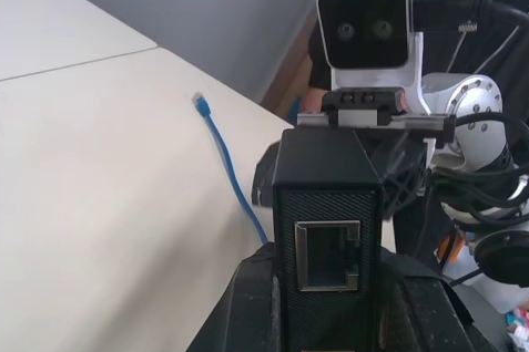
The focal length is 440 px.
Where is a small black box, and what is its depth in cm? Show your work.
Location: (326, 183)
Edges: (278, 277), (376, 277)
Apparent size = 376 - 278 = 98 px
Real size ≈ 1.9 cm
Depth = focal length × real size / apparent size = 440 × 1.9 / 98 = 8.5 cm
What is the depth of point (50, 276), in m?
0.243
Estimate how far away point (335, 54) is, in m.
0.203
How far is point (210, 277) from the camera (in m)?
0.313
